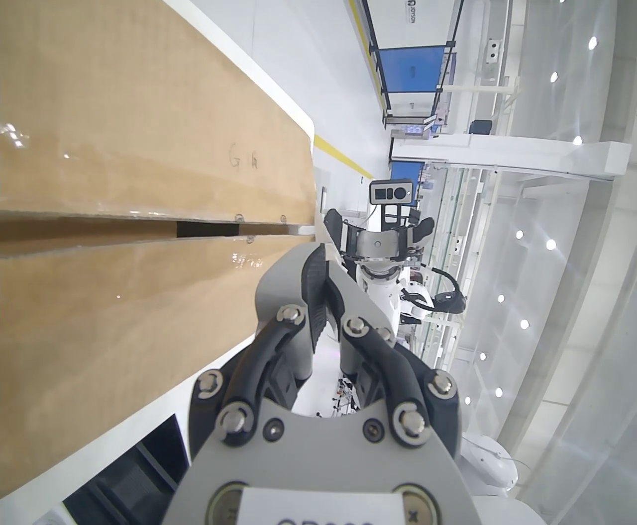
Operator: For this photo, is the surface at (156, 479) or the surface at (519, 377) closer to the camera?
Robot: the surface at (156, 479)
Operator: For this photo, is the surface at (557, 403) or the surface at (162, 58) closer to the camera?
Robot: the surface at (162, 58)
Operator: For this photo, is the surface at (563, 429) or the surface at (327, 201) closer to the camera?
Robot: the surface at (327, 201)
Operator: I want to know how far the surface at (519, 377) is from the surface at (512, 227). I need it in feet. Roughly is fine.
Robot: 11ft
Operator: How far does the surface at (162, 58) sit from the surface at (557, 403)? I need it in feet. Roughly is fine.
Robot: 23ft
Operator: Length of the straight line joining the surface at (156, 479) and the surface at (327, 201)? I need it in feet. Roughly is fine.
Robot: 8ft
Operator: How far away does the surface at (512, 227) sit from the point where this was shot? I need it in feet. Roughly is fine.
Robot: 17ft
